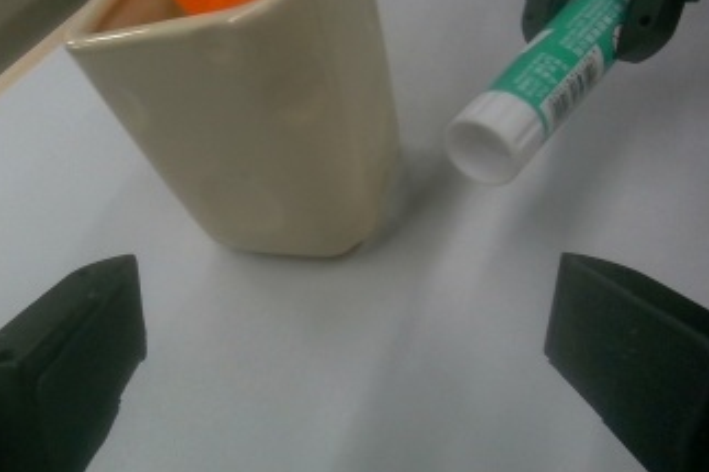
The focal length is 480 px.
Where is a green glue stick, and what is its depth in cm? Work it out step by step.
Position in the image: (510, 119)
Edge pixels: (522, 52), (576, 104)
Size in pixels = sqrt((576 - 522)**2 + (104 - 52)**2) = 75 px
Real size ~ 2.3 cm
Depth = focal length * real size / size in pixels = 480 * 2.3 / 75 = 14.7 cm
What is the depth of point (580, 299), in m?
0.083
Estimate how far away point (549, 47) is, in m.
0.145
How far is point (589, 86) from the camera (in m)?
0.148
